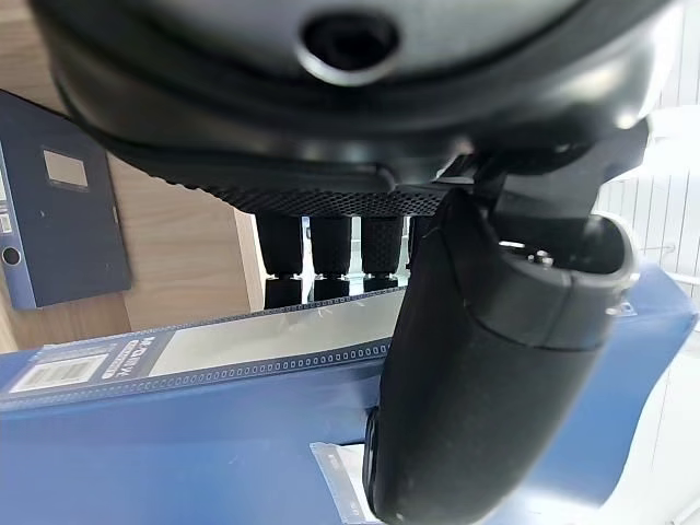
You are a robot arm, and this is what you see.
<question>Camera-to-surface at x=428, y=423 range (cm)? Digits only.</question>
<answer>6.8</answer>
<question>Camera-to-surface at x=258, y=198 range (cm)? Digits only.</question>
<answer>10.1</answer>
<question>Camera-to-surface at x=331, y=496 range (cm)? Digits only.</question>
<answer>10.9</answer>
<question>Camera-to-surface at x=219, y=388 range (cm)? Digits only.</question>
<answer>10.0</answer>
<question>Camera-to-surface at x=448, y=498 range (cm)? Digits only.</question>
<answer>7.4</answer>
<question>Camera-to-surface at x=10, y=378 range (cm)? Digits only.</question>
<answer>10.9</answer>
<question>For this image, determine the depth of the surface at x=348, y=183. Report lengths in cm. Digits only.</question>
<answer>6.9</answer>
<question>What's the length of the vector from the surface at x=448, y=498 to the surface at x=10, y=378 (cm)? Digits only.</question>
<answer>14.2</answer>
